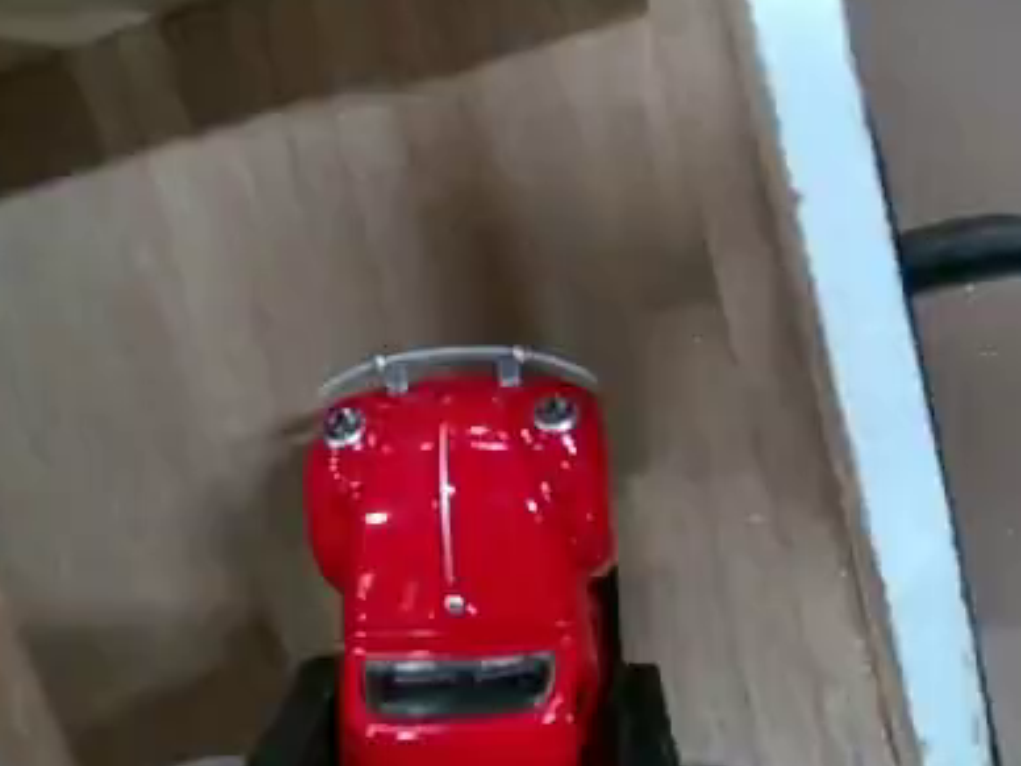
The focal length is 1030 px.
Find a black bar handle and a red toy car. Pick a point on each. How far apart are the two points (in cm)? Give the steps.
Black bar handle: at (982, 248), depth: about 15.7 cm
Red toy car: at (456, 477), depth: about 13.7 cm
Offset across the image: about 8.6 cm
Depth offset = 15.7 - 13.7 = 2.0 cm
Straight-line distance = sqrt(offset across the image^2 + depth offset^2) = sqrt(8.6^2 + 2.0^2) = 8.8 cm
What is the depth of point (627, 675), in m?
0.143
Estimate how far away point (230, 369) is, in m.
0.165
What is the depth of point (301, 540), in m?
0.170
